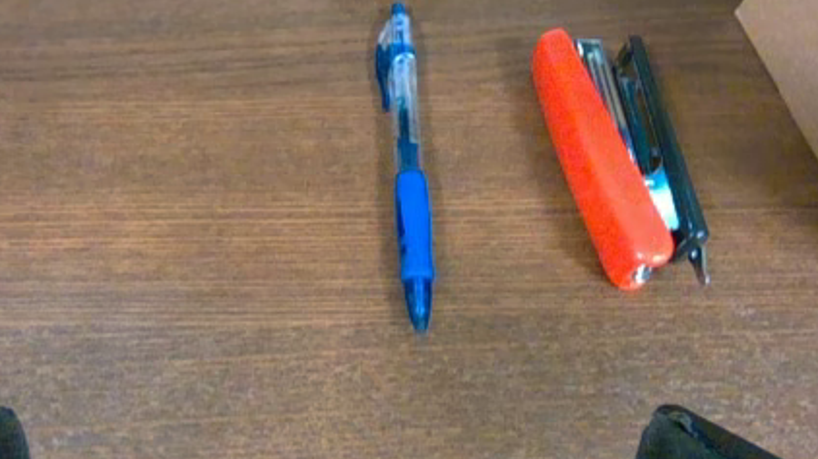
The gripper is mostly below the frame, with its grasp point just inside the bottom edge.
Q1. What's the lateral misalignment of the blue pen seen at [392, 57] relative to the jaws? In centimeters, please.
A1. Right by 2.1 cm

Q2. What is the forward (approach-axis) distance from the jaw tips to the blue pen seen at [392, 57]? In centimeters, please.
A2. Approximately 18.3 cm

